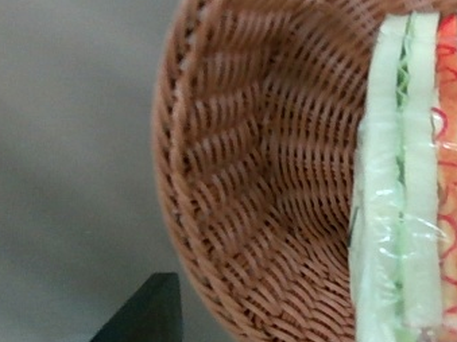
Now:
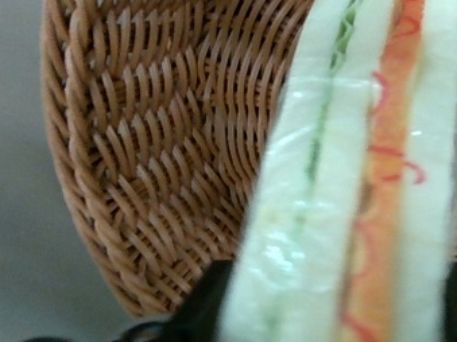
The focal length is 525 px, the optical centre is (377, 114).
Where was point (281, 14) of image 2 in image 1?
[333, 59]
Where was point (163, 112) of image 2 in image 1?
[234, 132]
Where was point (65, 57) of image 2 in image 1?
[175, 87]
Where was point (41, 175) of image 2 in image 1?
[112, 182]
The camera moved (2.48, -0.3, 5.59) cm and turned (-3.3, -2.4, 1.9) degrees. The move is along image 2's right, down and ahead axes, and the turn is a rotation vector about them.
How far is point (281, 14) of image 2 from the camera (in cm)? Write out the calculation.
Match in image 1: (333, 59)
Lens distortion: small
With the camera's turn undone = (333, 59) rotated by (3.3, 2.4, -1.9) degrees = (353, 30)
Shift in x = 353 - 281 = 72 px
Pixels from centre = 353 - 377 = -24 px
Depth = (focal length * move right - pixels from centre * move ahead) / shift = (525 * 2.48 - (-24) * 5.59) / 72 = (1302 - (-134.16)) / 72 = 1436.16 / 72 = 19.9 cm
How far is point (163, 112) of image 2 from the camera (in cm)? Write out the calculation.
Match in image 1: (234, 132)
Lens distortion: small
With the camera's turn undone = (234, 132) rotated by (3.3, 2.4, -1.9) degrees = (258, 106)
Shift in x = 258 - 163 = 95 px
Pixels from centre = 258 - 377 = -119 px
Depth = (focal length * move right - pixels from centre * move ahead) / shift = (525 * 2.48 - (-119) * 5.59) / 95 = (1302 - (-665.21)) / 95 = 1967.21 / 95 = 20.7 cm
